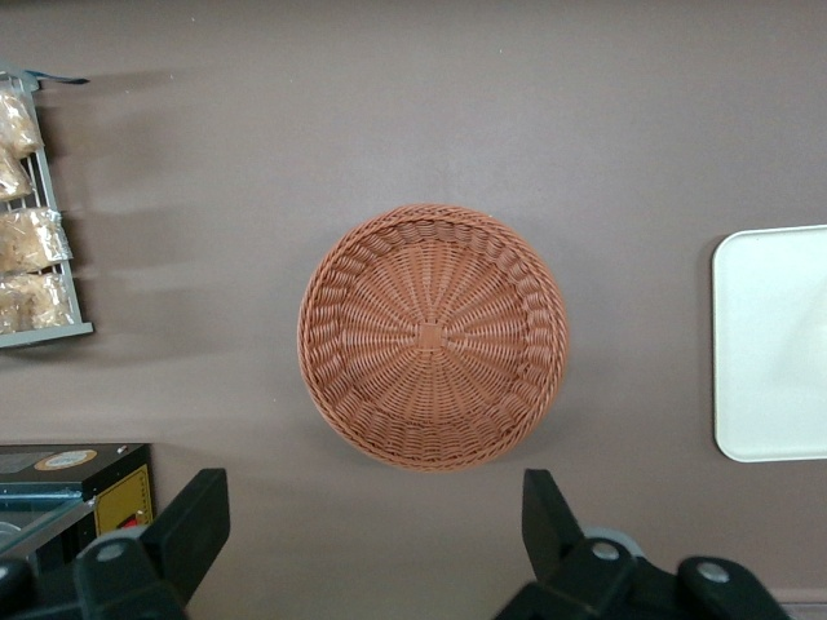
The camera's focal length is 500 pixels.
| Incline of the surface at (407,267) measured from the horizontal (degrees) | 4° |
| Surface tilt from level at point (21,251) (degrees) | 8° |
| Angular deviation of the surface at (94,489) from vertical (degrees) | 0° |
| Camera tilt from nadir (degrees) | 7° |
